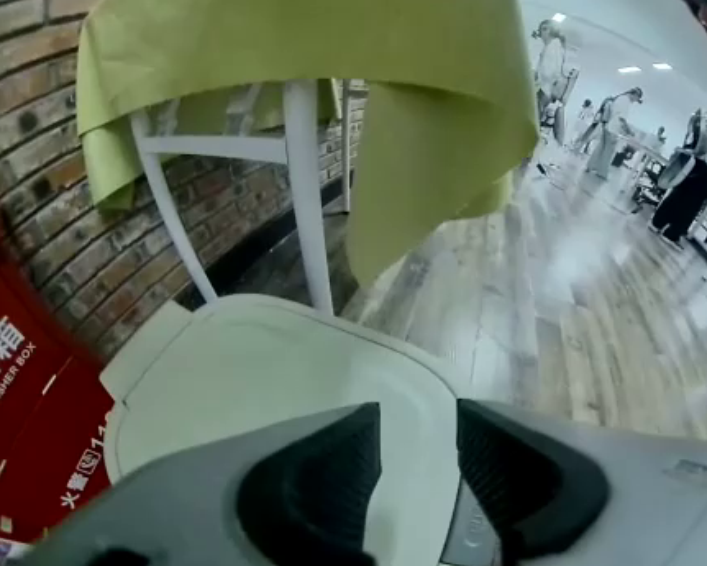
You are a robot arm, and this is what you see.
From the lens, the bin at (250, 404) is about 6.4 inches away.
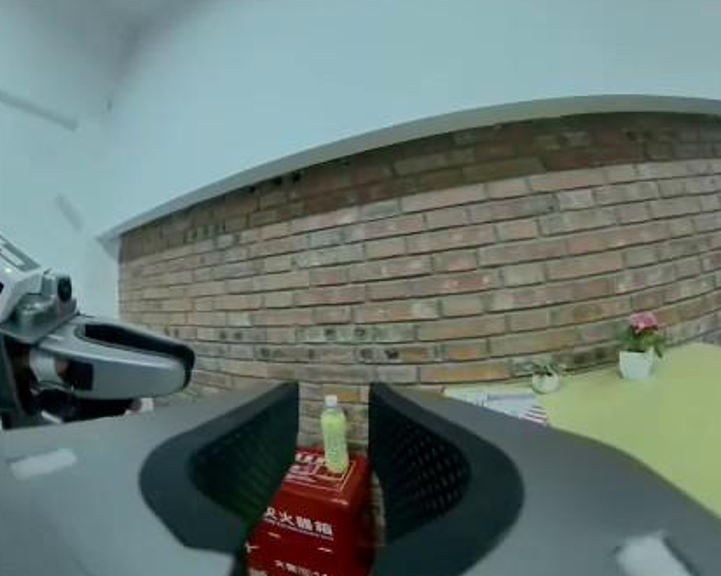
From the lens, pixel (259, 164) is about 27.6 inches away.
